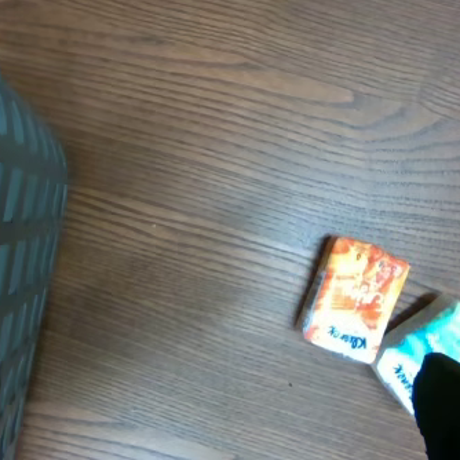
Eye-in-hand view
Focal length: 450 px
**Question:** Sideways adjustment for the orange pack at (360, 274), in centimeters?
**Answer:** right 11

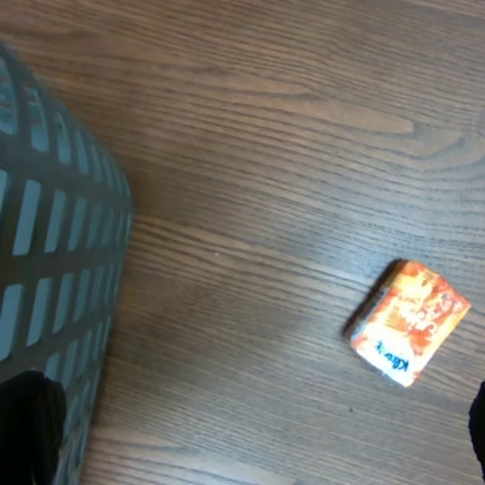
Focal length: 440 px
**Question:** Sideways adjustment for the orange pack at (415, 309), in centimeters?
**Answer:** right 11

